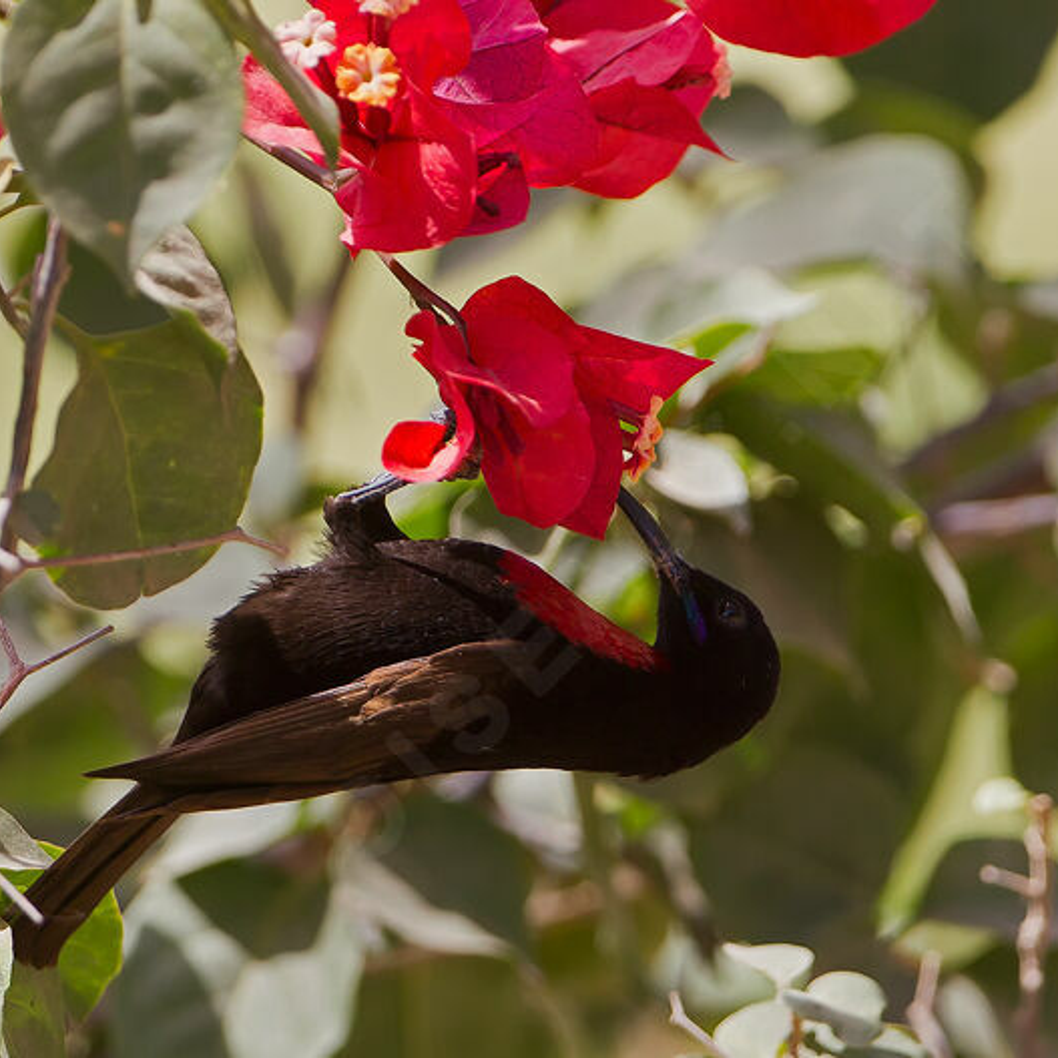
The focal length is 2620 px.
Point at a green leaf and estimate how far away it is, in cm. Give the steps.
Location: (147, 458)
Edges: (79, 601), (205, 332)
Size in pixels = √((205 − 79)² + (601 − 332)²) = 297 px
Physical size ≈ 4.1 cm
Distance = focal length × physical size / size in pixels = 2620 × 4.1 / 297 = 36.2 cm
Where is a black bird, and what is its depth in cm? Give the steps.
Location: (424, 689)
Edges: (93, 773), (749, 605)
Size in pixels = √((749 − 93)² + (773 − 605)²) = 677 px
Physical size ≈ 10.4 cm
Distance = focal length × physical size / size in pixels = 2620 × 10.4 / 677 = 40.2 cm
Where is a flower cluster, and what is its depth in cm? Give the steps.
Location: (539, 404)
Edges: (418, 360), (659, 428)
Size in pixels = √((659 − 418)² + (428 − 360)²) = 250 px
Physical size ≈ 3.4 cm
Distance = focal length × physical size / size in pixels = 2620 × 3.4 / 250 = 35.6 cm
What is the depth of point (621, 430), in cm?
37.1
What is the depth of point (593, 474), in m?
0.360
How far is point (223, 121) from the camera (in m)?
0.307
